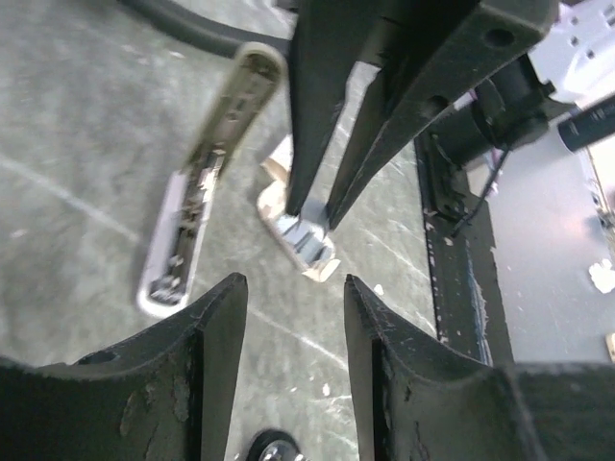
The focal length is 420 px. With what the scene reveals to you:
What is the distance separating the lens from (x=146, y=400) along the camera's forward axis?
5.7 cm

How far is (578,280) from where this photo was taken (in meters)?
0.621

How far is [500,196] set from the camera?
566 mm

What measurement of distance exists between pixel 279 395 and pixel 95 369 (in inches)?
9.50

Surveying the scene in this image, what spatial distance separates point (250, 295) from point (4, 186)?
0.164 m

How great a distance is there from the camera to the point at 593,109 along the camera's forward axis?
74.1 centimetres

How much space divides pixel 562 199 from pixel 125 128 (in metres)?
0.687

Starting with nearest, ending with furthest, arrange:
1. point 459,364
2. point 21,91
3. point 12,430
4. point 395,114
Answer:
point 12,430
point 459,364
point 395,114
point 21,91

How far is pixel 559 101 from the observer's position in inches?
15.10

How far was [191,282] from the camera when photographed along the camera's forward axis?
0.868 feet

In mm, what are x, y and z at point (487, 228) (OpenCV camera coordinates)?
(225, -3, 516)

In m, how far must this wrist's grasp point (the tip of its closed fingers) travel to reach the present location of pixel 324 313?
0.192

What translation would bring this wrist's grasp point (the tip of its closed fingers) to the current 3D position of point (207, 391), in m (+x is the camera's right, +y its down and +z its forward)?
(-0.017, 0.016, -0.061)

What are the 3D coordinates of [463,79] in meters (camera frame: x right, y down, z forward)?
(0.048, -0.046, 0.126)

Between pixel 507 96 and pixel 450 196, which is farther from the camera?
pixel 450 196

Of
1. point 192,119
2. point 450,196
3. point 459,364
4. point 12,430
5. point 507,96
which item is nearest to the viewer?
point 12,430

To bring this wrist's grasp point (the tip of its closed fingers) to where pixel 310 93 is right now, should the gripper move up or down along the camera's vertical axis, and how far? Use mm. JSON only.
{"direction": "up", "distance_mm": 65}

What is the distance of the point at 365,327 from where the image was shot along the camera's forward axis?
9.4 cm

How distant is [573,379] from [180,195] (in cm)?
27.2

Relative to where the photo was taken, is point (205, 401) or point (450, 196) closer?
point (205, 401)

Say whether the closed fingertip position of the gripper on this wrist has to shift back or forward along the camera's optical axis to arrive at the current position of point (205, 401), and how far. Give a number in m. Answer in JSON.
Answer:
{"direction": "back", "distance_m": 0.063}

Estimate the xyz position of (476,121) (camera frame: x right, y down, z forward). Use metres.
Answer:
(0.185, -0.119, 0.452)

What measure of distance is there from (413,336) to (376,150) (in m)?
0.086

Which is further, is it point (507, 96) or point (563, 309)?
point (563, 309)

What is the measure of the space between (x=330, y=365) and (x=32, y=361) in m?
0.196

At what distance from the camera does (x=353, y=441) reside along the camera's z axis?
30.9 centimetres

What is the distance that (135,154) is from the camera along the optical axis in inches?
11.38
